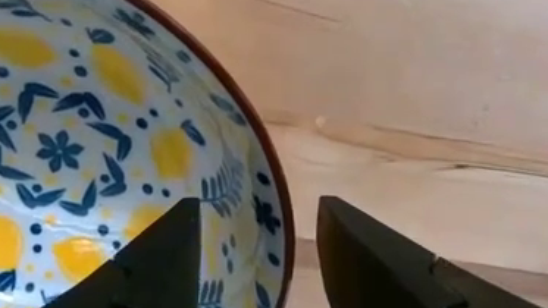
What is the distance between the camera and point (337, 3)? Round it. 5 inches
How long would a straight line from point (484, 195) to point (345, 35) be? Round it. 3 inches
what depth is point (516, 106) at
Round it. 6 inches
Distance of point (484, 195) from the lens? Round it. 6 inches
what depth is point (345, 35) at
Round it. 5 inches
Which of these is closer to the viewer: point (135, 275) or point (18, 301)? Point (135, 275)
Please report the distance between the lens and point (476, 9). Round it. 5 inches
